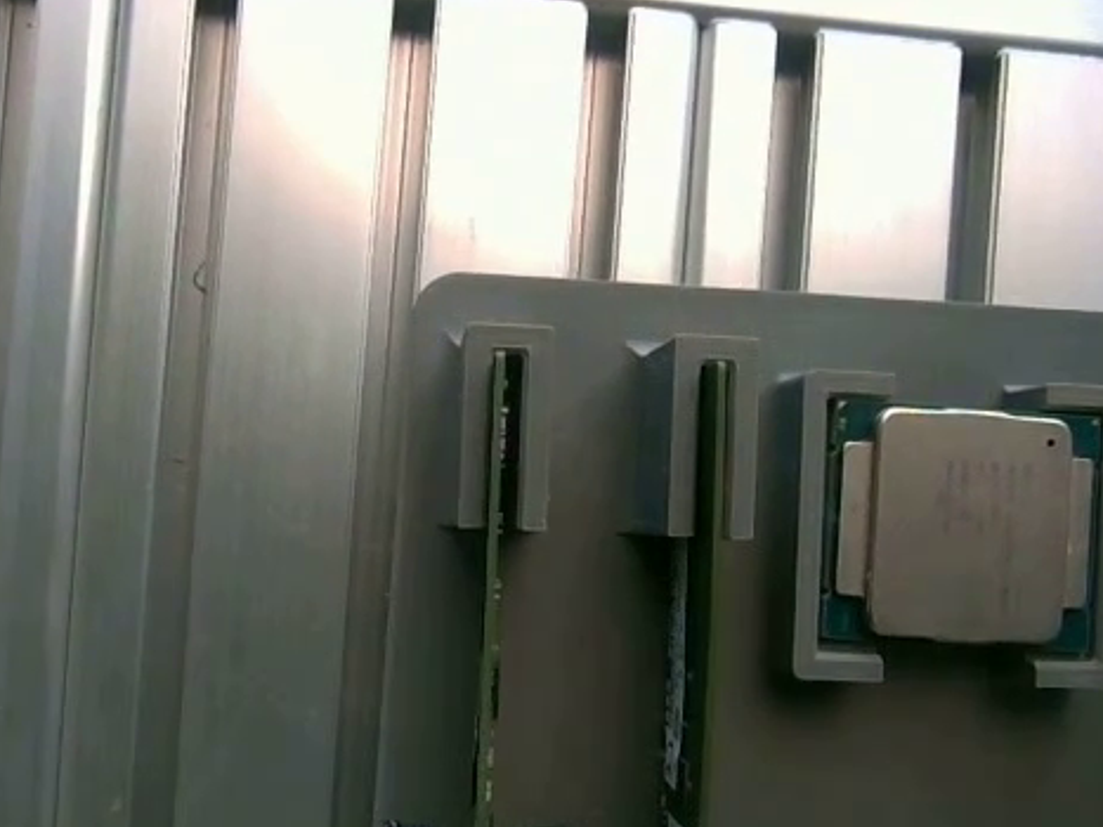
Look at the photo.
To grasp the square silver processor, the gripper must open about 4cm.
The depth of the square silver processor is 17cm.
